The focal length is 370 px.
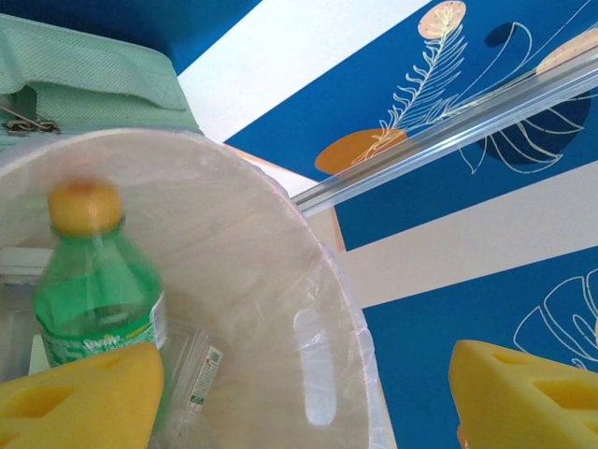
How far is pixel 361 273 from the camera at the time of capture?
685 mm

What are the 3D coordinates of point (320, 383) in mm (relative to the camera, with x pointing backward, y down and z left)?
(-282, 122, -16)

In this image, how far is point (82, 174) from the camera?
0.562 feet

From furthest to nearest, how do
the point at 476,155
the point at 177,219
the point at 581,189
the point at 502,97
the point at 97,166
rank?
the point at 476,155 > the point at 502,97 > the point at 581,189 > the point at 177,219 > the point at 97,166

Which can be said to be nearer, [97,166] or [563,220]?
[97,166]

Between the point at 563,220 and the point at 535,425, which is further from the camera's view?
the point at 563,220

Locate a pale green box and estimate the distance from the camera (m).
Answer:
(84, 75), 0.236 m

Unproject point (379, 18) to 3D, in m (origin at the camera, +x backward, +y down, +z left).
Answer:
(-0.371, -0.209, -0.082)

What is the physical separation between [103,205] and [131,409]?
135 millimetres

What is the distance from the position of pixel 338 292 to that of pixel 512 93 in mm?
451

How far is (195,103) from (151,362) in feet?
1.286

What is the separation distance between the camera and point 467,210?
1.940ft

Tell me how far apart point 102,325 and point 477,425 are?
0.613 feet

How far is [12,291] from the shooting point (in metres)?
0.219

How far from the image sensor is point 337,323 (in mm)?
288

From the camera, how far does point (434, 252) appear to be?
2.016ft

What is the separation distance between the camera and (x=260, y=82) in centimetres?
42.1

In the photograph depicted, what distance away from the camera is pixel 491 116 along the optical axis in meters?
0.558
